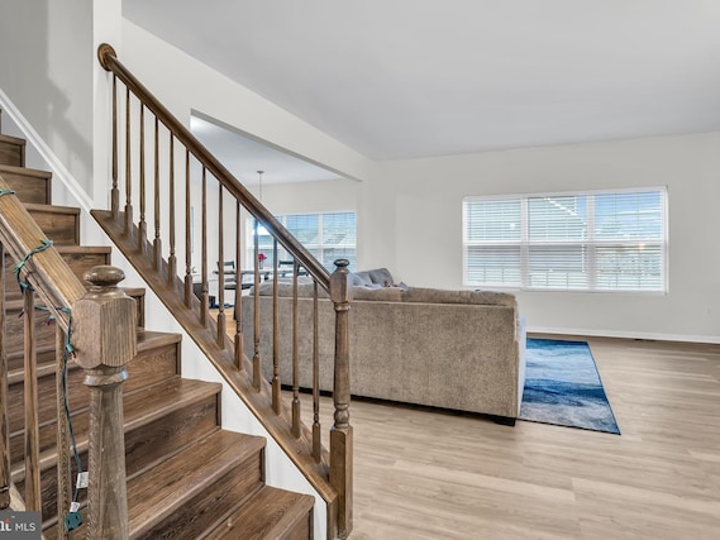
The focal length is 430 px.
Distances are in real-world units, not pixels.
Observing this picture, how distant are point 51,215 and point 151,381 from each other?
0.94 m

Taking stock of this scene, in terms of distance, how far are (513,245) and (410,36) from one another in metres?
3.99

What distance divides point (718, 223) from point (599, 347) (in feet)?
6.96

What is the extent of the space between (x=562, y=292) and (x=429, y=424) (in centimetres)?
392

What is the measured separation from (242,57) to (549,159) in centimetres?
448

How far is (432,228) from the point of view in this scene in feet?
21.9

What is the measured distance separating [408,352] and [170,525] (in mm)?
2068

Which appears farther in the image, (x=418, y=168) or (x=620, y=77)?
(x=418, y=168)

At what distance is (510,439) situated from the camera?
2.69 m

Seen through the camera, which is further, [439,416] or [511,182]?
[511,182]

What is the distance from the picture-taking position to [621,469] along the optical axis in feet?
7.54

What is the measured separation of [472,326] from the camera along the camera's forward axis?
2978mm

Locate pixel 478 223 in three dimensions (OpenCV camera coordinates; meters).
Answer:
(1.79, -0.71, 6.47)

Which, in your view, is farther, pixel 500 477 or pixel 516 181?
pixel 516 181

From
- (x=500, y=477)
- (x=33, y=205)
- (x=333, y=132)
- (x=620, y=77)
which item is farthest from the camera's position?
(x=333, y=132)

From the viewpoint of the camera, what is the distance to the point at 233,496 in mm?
1627

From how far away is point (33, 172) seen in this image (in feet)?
6.95

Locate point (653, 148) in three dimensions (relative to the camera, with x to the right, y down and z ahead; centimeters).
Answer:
(377, -156, 552)

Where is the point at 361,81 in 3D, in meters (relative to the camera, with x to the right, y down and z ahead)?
(0.01, -1.65, 3.75)

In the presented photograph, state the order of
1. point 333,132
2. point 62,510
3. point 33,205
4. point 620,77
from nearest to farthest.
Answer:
1. point 62,510
2. point 33,205
3. point 620,77
4. point 333,132

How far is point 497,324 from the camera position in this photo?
9.55ft

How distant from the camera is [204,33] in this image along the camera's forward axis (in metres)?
2.96

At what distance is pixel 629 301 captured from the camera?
567 cm
